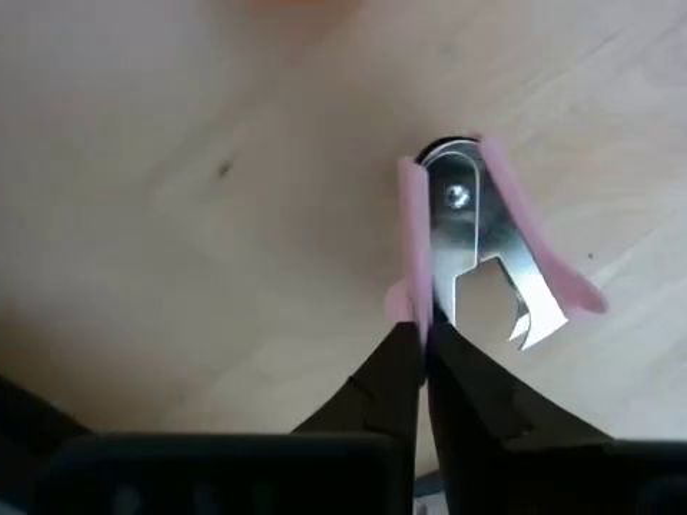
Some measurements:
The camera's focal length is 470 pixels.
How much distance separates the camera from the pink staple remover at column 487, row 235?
It's 0.117 meters away.
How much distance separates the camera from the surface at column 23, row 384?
It's 0.119 meters away.
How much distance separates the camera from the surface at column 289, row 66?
It's 0.097 meters away.
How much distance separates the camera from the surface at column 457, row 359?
It's 0.083 meters away.
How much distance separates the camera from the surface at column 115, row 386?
It's 0.123 meters away.
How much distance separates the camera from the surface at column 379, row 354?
It's 0.086 meters away.
